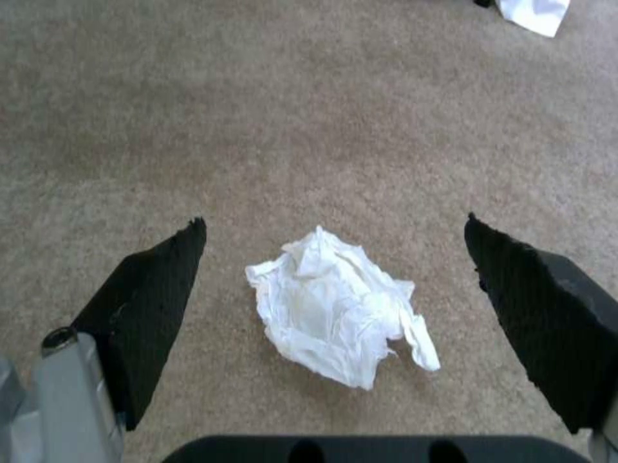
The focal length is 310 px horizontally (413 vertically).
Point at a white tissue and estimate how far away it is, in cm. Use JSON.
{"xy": [335, 308], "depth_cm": 19.5}
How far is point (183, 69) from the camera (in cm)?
36.7
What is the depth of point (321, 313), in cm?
19.4
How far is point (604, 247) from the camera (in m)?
0.27
